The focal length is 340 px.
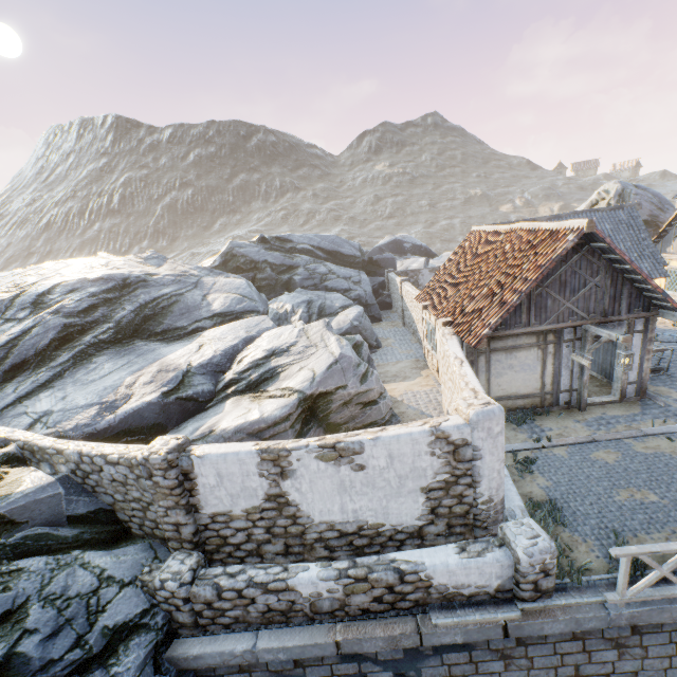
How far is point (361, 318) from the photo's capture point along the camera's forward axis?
19125 mm

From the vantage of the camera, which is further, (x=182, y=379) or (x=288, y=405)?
(x=182, y=379)

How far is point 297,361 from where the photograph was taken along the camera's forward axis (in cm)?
1130

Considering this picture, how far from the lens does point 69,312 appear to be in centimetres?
1347

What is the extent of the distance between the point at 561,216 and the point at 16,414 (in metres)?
22.4

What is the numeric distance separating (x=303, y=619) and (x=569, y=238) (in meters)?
10.8

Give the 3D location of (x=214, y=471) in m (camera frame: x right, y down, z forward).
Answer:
(-2.32, 2.48, 6.33)

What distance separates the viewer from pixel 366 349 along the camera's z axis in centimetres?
1355

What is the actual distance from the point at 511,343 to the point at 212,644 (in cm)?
1045

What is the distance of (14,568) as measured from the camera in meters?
5.65

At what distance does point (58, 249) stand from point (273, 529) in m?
97.9

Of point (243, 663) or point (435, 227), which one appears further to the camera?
point (435, 227)

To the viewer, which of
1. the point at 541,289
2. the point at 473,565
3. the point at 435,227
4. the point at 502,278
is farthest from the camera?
the point at 435,227

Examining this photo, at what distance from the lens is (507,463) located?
9117mm

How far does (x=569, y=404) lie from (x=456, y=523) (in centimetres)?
723

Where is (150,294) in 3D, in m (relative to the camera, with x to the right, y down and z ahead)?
(-9.09, -2.13, 16.39)

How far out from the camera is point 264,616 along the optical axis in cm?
611

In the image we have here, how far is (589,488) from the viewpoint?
811 cm

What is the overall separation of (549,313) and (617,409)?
13.5 feet

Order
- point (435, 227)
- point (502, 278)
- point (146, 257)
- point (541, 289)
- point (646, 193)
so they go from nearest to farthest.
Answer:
point (541, 289)
point (502, 278)
point (146, 257)
point (646, 193)
point (435, 227)

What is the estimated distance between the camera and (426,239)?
59844mm

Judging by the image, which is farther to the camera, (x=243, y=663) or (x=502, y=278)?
(x=502, y=278)

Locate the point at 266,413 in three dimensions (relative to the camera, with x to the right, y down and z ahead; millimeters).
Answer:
(-1950, 2007, 9109)
